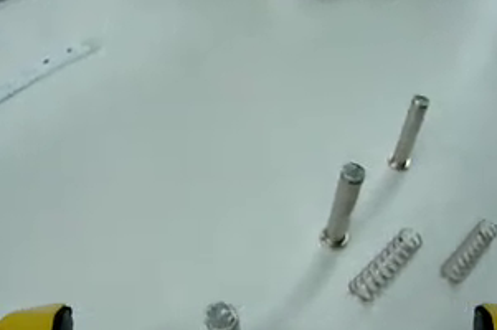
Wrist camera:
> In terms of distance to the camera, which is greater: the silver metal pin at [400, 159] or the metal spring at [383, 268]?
The silver metal pin
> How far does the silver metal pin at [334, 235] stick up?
58 mm
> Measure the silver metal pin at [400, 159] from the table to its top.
57 mm
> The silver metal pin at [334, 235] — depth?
192 mm
